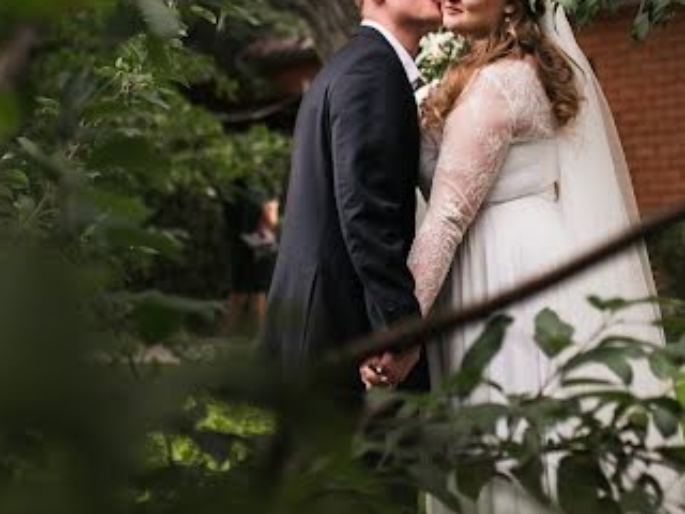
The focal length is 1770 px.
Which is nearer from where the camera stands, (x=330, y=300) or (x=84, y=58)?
(x=84, y=58)

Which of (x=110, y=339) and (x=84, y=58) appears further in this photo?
(x=84, y=58)

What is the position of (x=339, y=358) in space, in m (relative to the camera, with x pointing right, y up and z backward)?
(0.00, -0.06, -0.98)

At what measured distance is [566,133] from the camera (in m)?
4.97

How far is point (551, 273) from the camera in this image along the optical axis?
0.91 m

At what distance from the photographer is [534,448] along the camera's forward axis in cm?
117

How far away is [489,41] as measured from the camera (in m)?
4.98

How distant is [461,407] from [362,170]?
3561 mm

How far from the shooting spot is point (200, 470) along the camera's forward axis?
1124 millimetres

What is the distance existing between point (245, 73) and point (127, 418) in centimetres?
2049

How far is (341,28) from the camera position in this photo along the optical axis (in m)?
10.5

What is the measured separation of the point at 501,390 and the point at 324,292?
3538 millimetres

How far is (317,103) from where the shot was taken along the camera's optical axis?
4885mm

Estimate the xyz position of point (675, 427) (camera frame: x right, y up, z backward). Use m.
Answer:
(0.23, -0.12, -1.21)

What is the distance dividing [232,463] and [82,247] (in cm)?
39

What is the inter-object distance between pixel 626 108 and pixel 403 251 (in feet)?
43.6

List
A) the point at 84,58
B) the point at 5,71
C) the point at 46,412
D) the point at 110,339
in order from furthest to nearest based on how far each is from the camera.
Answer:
1. the point at 84,58
2. the point at 5,71
3. the point at 110,339
4. the point at 46,412

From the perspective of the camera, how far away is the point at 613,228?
4.98m

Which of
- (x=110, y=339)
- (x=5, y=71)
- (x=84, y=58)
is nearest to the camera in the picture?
(x=110, y=339)

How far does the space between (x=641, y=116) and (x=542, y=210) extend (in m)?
12.9

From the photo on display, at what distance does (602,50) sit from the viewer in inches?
716

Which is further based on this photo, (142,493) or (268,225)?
(268,225)

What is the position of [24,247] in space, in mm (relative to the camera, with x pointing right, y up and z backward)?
(-116, 4, -660)
